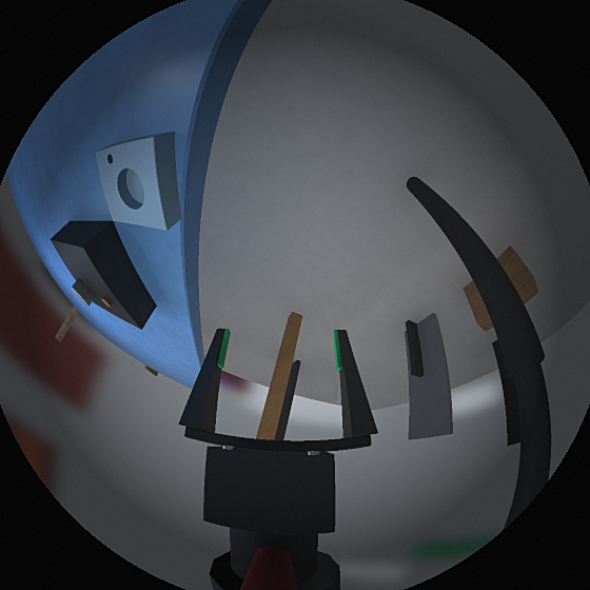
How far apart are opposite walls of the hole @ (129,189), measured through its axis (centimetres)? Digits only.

3

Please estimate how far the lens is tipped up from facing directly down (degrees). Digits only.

50

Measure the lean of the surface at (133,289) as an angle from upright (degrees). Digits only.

0

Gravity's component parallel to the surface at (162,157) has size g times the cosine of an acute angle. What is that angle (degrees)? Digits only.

0

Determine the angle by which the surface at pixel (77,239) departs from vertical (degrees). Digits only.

1

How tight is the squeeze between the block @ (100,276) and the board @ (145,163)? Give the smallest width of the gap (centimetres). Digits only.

4

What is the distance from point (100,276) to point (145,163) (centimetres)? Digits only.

14

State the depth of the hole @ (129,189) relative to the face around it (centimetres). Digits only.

1

